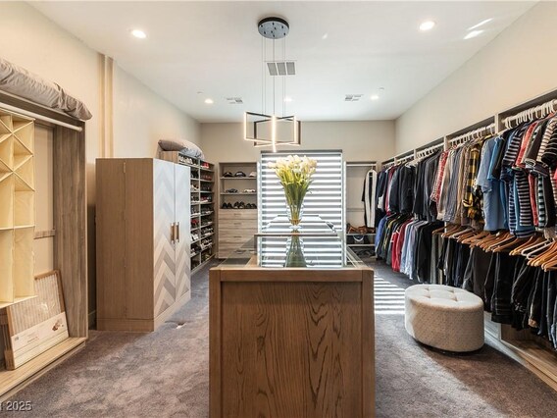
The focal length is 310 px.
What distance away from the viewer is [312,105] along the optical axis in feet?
17.2

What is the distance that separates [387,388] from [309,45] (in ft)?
10.3

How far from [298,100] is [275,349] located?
4.24 meters

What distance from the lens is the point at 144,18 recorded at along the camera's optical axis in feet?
8.93

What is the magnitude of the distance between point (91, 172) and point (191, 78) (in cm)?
177

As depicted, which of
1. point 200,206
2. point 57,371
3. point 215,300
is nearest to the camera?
point 215,300

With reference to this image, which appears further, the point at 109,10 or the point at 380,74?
the point at 380,74

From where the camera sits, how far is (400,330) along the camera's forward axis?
2.99 metres

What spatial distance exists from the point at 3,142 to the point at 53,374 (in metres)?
1.70

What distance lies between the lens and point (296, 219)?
2849 mm

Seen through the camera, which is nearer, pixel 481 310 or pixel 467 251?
pixel 481 310

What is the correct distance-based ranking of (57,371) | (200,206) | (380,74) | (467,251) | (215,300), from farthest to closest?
(200,206) → (380,74) → (467,251) → (57,371) → (215,300)

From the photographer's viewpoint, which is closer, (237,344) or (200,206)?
(237,344)

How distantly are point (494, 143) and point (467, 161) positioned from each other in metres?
0.41

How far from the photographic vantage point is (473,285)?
2.68m

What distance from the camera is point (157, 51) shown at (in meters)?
3.32

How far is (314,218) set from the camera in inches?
160

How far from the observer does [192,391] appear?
2123 millimetres

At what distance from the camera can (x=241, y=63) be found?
3.60m

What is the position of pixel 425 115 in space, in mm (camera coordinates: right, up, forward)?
(2278, 1452, 4682)

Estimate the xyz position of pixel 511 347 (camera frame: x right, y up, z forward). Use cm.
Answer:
(189, -113, 242)

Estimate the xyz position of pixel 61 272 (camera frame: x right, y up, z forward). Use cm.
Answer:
(-195, -57, 286)

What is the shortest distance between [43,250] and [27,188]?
0.76m
